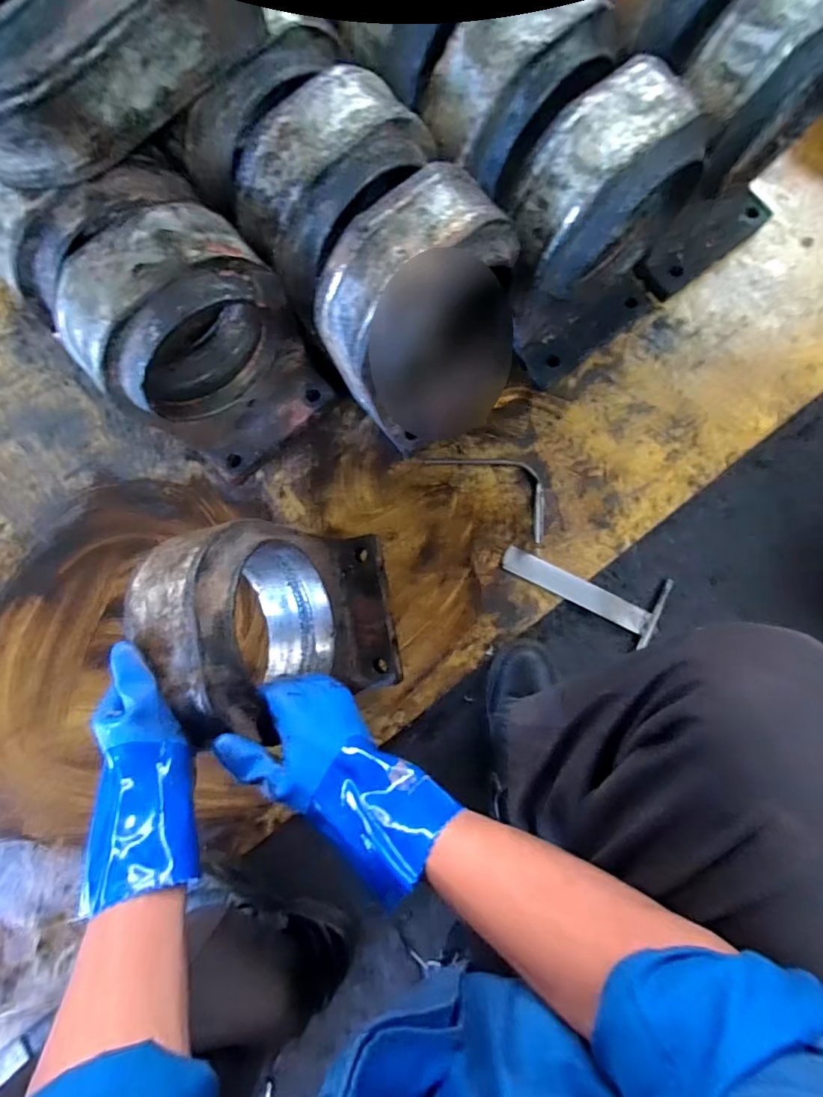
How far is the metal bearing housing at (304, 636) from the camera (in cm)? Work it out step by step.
Edge pixels: (124, 632), (395, 632)
Physical size: about 31.1 cm
Apparent size = 395 - 124 = 271 px
Focal length: about 500 px
Distance = focal length * physical size / apparent size = 500 * 31.1 / 271 = 57.4 cm
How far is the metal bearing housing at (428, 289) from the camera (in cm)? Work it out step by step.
Edge pixels: (428, 163), (426, 446)
Physical size: about 34.1 cm
Apparent size = sqrt((428 - 426)^2 + (446 - 163)^2) = 283 px
Distance = focal length * physical size / apparent size = 500 * 34.1 / 283 = 60.2 cm
